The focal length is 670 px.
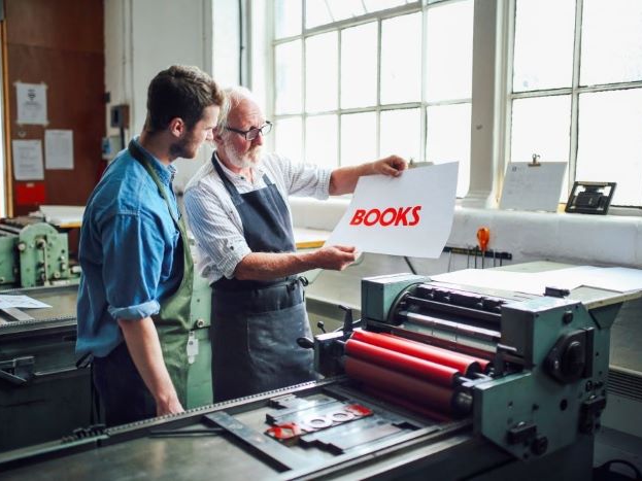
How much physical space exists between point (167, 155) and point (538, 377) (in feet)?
3.28

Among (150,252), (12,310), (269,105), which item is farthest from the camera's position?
(269,105)

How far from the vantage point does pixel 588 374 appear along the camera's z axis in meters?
1.48

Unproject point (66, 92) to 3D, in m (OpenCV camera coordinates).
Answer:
(-1.91, -1.11, 5.00)

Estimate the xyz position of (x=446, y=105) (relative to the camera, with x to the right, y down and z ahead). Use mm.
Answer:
(616, -662, 3258)

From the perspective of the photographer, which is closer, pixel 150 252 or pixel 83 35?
pixel 150 252

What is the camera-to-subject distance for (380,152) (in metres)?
3.60

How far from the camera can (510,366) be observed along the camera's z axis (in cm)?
139

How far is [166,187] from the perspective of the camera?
1.66 m

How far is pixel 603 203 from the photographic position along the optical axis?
2572mm

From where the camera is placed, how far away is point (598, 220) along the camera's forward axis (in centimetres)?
245

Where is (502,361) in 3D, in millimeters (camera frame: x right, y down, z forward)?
(374, 249, 1372)

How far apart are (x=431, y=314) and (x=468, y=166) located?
171cm

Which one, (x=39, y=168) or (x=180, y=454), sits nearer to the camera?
(x=180, y=454)

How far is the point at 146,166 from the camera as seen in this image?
160cm

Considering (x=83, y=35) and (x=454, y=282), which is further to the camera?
(x=83, y=35)

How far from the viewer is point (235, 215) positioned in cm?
202

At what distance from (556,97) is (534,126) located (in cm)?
15

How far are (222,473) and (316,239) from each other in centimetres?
209

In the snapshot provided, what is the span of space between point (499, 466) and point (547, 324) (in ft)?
1.02

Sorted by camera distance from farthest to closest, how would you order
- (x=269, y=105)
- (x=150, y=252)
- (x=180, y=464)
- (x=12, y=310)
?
(x=269, y=105) → (x=12, y=310) → (x=150, y=252) → (x=180, y=464)

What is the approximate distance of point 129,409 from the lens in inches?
65.1

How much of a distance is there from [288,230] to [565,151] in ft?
4.42
